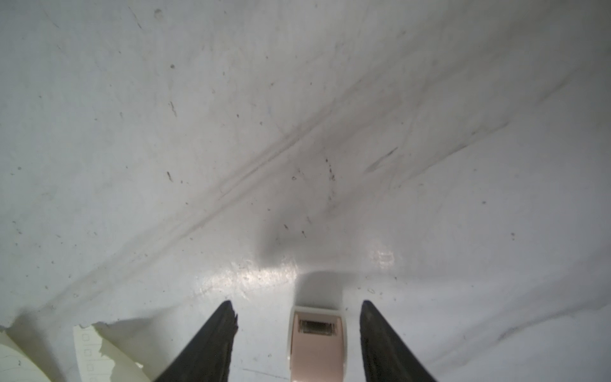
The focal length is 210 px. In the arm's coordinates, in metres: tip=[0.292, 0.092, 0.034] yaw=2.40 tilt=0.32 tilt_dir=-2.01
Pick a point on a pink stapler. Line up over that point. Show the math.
Pink stapler: at (316, 343)
Going straight down, the gripper lands at: (302, 283)
Error right in the image ≈ 0.009 m
Error up in the image ≈ -0.015 m
Image right, in the arm's axes = (cos(yaw), sin(yaw)) = (cos(2.40), sin(2.40)) = (-0.737, 0.675)
Image up, in the arm's axes = (-sin(yaw), cos(yaw)) = (-0.675, -0.737)
Move = error right × image right + error up × image up = 0.009 × (-0.737, 0.675) + (-0.015) × (-0.675, -0.737) = (0.003, 0.017) m
Goal = tip + move = (0.292, 0.092) + (0.003, 0.017) = (0.295, 0.109) m
Distance to move = √(0.003² + 0.017²) = 0.017 m
Lined up before moving (within 0.02 m)? 0.017 < 0.02, so yes
